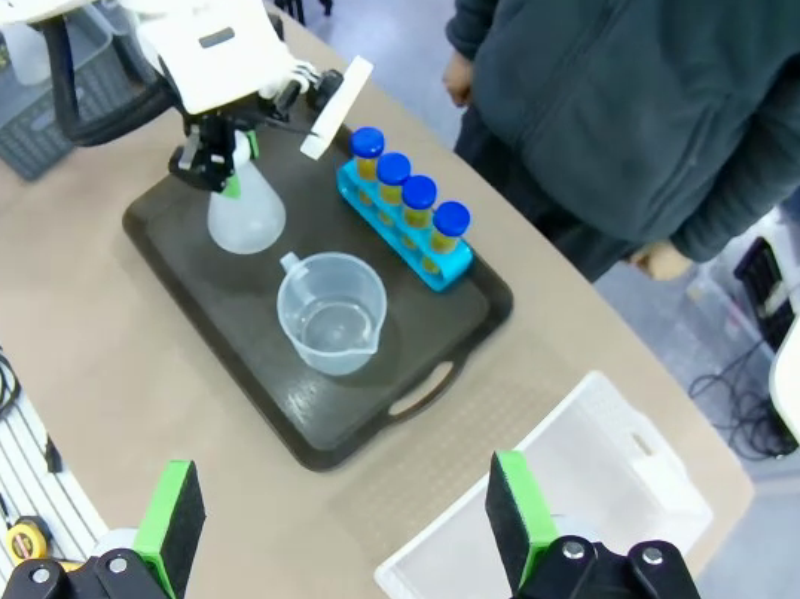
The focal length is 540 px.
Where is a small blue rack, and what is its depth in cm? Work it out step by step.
Pixel: (411, 241)
Edges: (346, 163), (459, 277)
Size in the image = √((459 - 346)² + (277 - 163)²) = 161 px
Actual size ≈ 17.6 cm
Depth = focal length · actual size / size in the image = 540 · 17.6 / 161 = 59.0 cm
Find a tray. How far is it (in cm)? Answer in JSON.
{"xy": [324, 416], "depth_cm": 55.3}
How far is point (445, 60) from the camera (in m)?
1.80
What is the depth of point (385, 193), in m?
0.55
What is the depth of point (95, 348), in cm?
59.1
